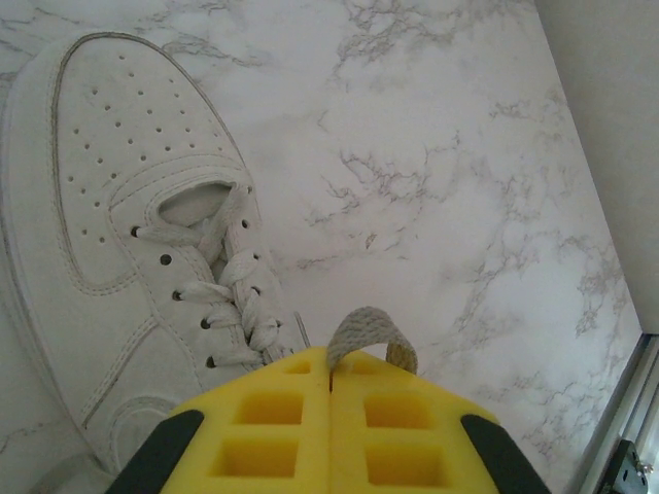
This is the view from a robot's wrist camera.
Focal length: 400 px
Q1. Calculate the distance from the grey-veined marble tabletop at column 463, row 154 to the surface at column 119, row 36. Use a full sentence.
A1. As the crow flies, the grey-veined marble tabletop at column 463, row 154 to the surface at column 119, row 36 is 295 mm.

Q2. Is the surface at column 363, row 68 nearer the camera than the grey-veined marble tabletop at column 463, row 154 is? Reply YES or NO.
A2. YES.

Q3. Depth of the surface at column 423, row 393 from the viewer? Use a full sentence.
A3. Seen from the camera, the surface at column 423, row 393 lies at a depth of 71 mm.

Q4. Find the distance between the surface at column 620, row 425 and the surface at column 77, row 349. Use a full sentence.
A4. The segment joining the surface at column 620, row 425 and the surface at column 77, row 349 has a length of 580 mm.

